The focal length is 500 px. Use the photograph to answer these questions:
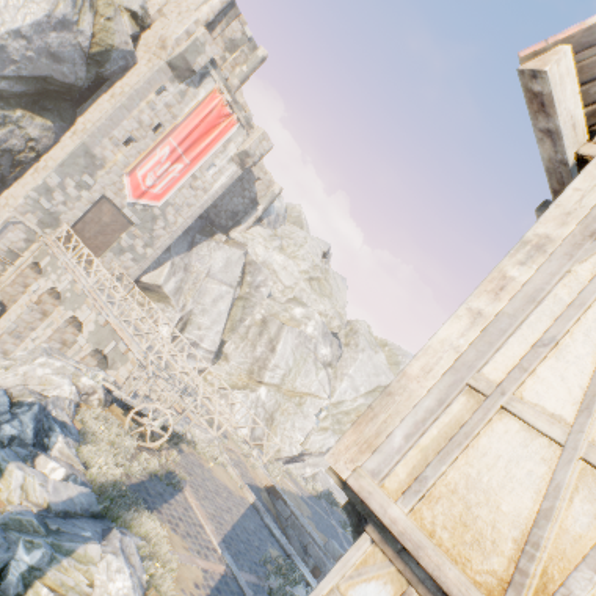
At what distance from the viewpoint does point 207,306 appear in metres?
39.3

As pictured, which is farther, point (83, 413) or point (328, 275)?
point (328, 275)

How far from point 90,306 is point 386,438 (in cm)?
2490

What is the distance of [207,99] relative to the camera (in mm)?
32137

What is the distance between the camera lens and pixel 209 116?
108 feet

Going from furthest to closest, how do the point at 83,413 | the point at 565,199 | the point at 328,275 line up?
the point at 328,275 > the point at 83,413 > the point at 565,199

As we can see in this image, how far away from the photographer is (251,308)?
42.3 meters

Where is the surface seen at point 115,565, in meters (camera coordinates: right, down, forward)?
(-2.54, 3.74, 6.86)

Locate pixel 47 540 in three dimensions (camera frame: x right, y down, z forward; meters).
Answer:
(-3.18, 3.11, 6.34)

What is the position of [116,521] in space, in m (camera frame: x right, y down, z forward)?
(-3.12, 3.88, 8.55)

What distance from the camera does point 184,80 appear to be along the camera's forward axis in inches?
1208

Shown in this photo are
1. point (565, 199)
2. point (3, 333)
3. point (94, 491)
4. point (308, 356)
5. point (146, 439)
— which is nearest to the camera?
point (565, 199)

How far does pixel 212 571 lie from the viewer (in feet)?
33.8

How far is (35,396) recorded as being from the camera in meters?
10.2

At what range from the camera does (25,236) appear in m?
29.5

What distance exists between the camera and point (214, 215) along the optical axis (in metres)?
40.9

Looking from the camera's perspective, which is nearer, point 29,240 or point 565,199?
point 565,199

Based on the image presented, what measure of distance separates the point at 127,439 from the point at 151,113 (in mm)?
23454

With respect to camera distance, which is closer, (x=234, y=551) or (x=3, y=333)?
(x=234, y=551)

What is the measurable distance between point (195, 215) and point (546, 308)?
3444 cm

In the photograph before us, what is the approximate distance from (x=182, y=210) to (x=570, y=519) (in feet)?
114

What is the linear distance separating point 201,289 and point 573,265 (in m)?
37.1

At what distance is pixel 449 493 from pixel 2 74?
2925 centimetres
